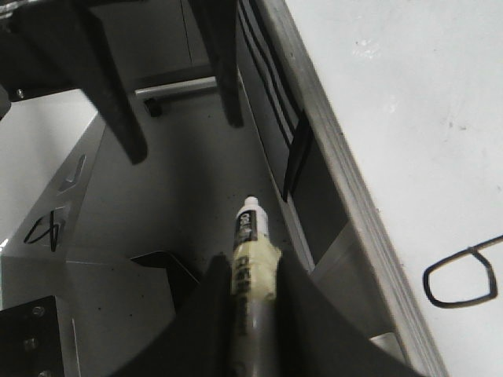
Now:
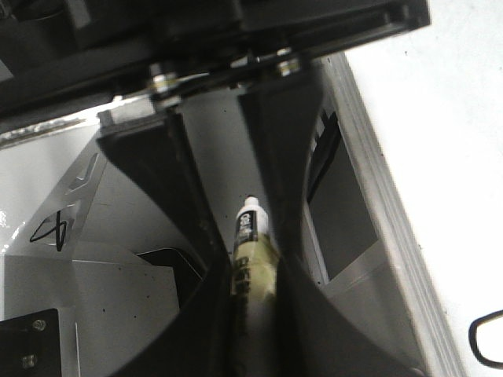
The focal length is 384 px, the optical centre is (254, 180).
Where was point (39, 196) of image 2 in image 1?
[31, 197]
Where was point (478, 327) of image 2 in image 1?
[429, 275]
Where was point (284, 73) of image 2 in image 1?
moved
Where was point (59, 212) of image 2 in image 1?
[52, 212]
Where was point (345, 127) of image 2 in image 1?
[310, 111]
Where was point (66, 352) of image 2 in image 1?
[65, 335]
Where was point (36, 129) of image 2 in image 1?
moved
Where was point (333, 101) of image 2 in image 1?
[298, 90]
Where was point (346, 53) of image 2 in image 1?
[307, 44]
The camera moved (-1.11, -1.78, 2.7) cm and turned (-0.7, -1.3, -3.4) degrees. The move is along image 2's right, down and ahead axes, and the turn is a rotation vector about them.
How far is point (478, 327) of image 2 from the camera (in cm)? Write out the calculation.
Match in image 1: (429, 275)
Lens distortion: small
Corrected for the turn = (429, 275) rotated by (0.7, 1.3, 3.4) degrees = (433, 282)
Disparity in x = 433 - 478 = -45 px
Pixels from centre = 433 - 254 = 179 px
Depth = (focal length · move right - pixels from centre · move ahead) / disparity = (384 · (-1.11) - 179 · 2.7) / (-45) = (-426.24 - 483.3) / (-45) = -909.54 / (-45) = 20.2 cm
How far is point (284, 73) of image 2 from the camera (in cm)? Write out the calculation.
Match in image 1: it moved, so can't triangulate
Depth ≈ 12.7 cm
